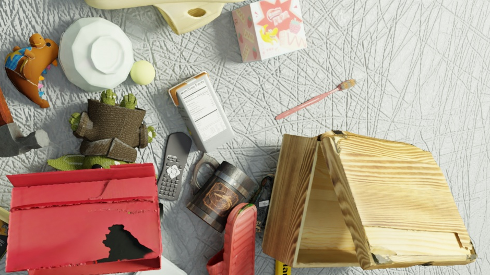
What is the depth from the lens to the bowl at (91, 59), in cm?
73.9
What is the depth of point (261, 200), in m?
0.886
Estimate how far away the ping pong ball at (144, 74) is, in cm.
78.8
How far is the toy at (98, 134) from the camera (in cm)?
77.2
